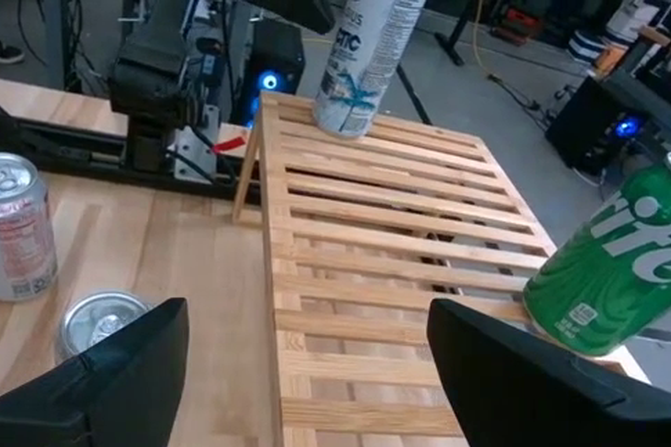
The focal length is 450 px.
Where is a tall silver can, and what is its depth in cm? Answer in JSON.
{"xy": [378, 22], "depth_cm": 34.3}
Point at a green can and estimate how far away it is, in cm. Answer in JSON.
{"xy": [638, 258], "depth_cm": 23.7}
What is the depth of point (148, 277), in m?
0.459
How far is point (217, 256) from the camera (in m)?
0.505
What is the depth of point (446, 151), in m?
0.463
